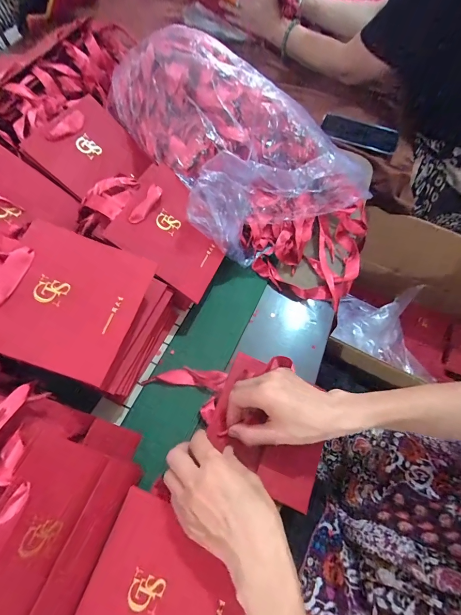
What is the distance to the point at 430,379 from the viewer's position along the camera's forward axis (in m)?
0.642

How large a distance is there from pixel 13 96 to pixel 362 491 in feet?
2.582

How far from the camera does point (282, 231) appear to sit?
468 millimetres

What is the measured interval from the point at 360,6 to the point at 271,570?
3.955 ft

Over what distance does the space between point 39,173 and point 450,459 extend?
2.245 ft

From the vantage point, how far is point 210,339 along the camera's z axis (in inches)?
17.61

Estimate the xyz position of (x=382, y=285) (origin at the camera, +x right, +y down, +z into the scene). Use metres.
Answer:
(0.417, -0.062, 0.838)

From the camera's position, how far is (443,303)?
0.787 meters

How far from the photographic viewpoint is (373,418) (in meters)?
0.320

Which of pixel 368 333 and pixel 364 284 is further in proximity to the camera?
pixel 364 284

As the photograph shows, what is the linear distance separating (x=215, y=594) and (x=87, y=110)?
605 mm

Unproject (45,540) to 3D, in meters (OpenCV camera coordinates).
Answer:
(-0.153, 0.193, 0.252)

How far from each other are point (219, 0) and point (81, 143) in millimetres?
708

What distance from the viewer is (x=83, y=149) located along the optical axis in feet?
1.458

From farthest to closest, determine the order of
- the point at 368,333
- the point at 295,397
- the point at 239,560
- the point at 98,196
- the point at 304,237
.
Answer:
the point at 368,333, the point at 304,237, the point at 98,196, the point at 295,397, the point at 239,560

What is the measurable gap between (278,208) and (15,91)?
0.450m

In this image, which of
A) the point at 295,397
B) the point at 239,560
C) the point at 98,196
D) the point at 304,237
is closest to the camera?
the point at 239,560

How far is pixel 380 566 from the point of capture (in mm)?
345

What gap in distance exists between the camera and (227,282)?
452 millimetres

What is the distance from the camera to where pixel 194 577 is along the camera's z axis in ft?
0.917

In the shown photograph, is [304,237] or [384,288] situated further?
[384,288]

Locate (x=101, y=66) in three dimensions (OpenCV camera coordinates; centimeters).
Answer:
(-24.5, -45.6, 57.7)

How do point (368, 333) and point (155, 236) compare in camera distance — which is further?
point (368, 333)
